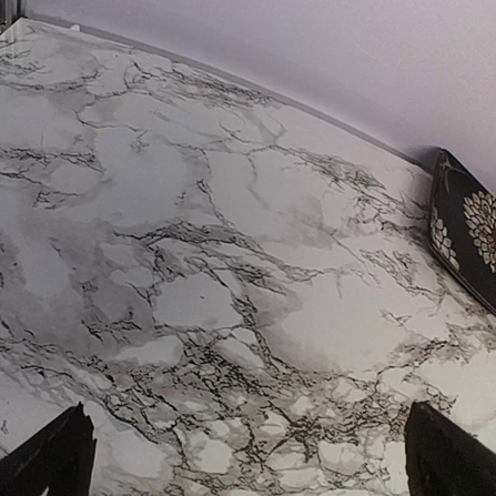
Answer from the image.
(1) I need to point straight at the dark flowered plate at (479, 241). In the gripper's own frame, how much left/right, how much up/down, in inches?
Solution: right: 11.2 in and down: 3.2 in
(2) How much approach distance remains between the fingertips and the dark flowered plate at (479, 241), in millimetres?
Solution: approx. 294 mm
